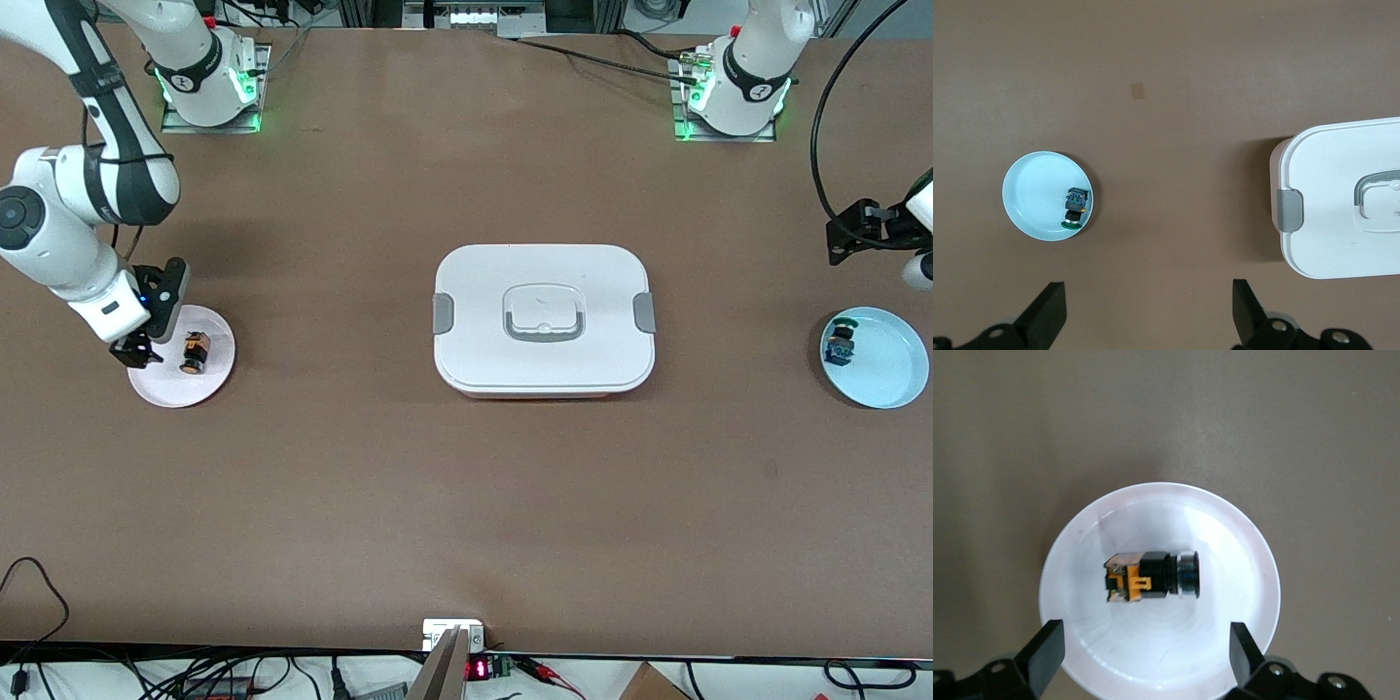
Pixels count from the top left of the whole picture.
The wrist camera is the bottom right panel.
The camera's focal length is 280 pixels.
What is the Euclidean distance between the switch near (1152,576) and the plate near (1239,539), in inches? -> Straight line: 3.0 in.
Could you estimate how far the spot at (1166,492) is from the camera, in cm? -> I'd estimate 21.5 cm.
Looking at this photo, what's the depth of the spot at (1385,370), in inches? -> Estimated at 8.7 in.
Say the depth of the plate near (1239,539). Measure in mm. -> Around 223 mm.
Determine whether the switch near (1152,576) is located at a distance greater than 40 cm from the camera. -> No
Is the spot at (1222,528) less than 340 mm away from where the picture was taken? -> Yes
